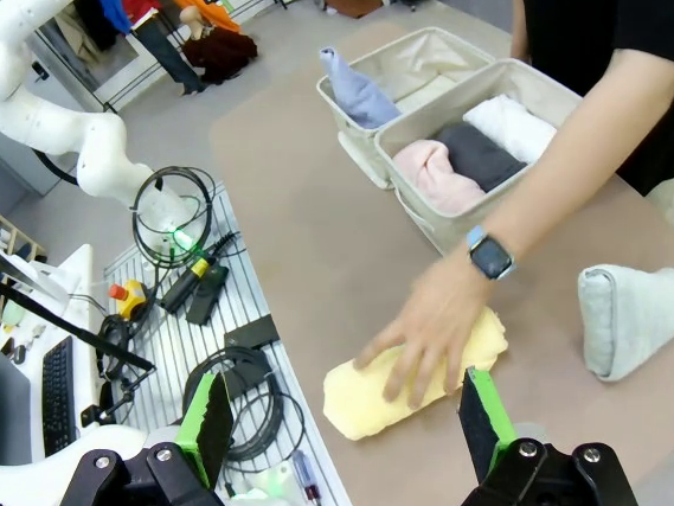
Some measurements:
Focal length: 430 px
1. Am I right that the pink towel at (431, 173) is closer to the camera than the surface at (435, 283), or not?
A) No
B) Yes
A
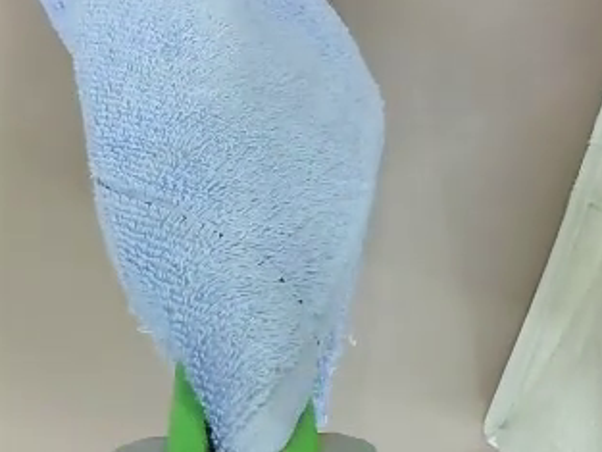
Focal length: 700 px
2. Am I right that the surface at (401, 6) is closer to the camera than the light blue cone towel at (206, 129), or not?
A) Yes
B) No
B
